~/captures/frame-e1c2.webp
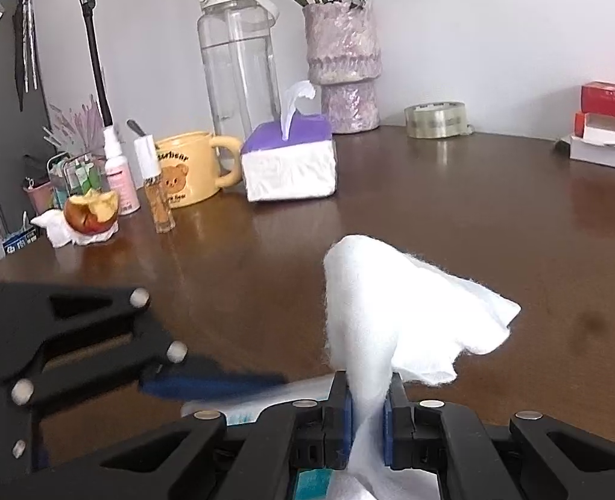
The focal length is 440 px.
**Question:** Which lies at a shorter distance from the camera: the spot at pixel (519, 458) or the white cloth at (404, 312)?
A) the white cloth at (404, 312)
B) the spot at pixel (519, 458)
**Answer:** B) the spot at pixel (519, 458)

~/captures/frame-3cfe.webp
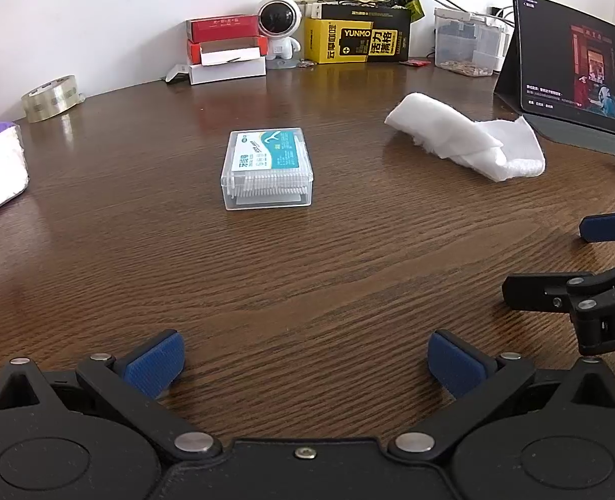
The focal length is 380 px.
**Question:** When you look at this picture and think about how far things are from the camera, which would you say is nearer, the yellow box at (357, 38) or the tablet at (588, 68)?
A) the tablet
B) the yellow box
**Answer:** A) the tablet

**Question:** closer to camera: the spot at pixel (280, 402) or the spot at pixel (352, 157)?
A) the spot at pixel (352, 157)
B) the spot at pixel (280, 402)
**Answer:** B) the spot at pixel (280, 402)

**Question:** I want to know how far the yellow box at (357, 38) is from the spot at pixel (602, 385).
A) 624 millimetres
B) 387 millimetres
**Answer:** A) 624 millimetres

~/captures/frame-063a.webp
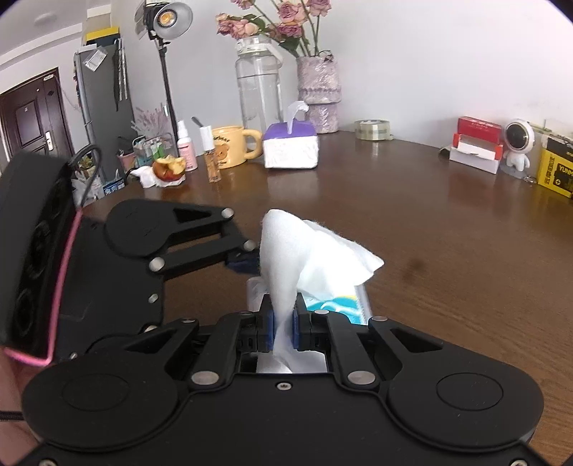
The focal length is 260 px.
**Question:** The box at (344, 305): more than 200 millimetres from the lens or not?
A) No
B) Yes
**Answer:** A) No

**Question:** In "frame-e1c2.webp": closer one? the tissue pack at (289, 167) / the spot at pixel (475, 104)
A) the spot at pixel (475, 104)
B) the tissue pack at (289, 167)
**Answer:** B) the tissue pack at (289, 167)

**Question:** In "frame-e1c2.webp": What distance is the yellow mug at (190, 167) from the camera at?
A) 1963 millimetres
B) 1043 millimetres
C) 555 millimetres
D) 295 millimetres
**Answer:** C) 555 millimetres

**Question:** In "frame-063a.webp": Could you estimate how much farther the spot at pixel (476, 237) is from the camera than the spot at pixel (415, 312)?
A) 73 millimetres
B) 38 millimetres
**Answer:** A) 73 millimetres

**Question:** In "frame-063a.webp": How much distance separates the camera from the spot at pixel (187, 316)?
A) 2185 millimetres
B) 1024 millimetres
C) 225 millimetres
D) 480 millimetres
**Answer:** C) 225 millimetres

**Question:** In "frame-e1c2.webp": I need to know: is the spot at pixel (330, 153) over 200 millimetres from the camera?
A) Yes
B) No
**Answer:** A) Yes

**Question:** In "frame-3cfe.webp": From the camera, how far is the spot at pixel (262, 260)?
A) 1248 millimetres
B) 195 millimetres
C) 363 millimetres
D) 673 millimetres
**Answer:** B) 195 millimetres

